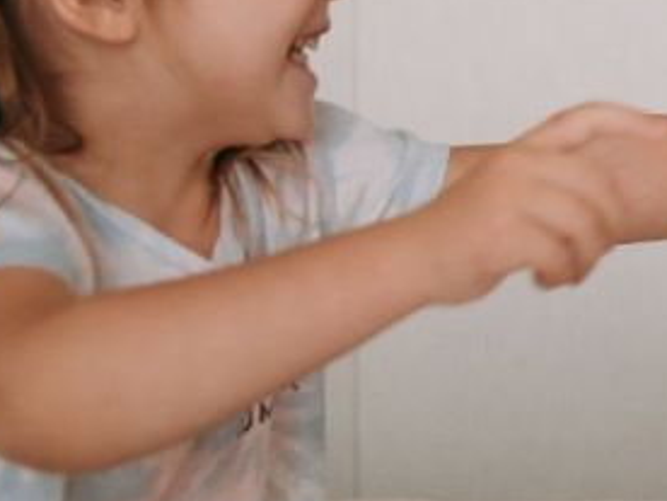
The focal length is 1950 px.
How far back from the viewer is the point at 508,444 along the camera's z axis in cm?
266

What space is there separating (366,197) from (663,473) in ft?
4.93

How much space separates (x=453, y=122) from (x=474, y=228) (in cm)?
181

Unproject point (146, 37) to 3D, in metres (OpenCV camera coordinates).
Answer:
(-0.10, -0.12, 1.12)

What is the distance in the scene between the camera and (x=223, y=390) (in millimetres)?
841

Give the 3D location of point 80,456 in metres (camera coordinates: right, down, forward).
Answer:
(-0.11, 0.09, 0.86)

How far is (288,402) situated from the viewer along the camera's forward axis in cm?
123

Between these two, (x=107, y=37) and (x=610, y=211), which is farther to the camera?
(x=107, y=37)

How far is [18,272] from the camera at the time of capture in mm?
959

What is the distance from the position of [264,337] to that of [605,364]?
6.13 ft

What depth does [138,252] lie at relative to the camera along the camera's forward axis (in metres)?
1.12

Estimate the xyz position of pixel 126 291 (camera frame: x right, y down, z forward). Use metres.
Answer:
(-0.09, 0.02, 0.87)

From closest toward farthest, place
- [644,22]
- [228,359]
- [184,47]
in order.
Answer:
[228,359] < [184,47] < [644,22]

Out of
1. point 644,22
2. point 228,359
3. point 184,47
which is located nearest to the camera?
point 228,359

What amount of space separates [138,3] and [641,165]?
1.07 ft

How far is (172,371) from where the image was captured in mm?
837

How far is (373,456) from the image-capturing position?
2.67m

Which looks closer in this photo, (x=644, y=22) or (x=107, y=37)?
(x=107, y=37)

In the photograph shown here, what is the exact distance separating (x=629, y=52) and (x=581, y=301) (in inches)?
13.6

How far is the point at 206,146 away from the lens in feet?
3.84

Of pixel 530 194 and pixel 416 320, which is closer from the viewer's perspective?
pixel 530 194

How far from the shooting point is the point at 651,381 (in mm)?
2645

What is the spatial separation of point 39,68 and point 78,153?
0.17ft
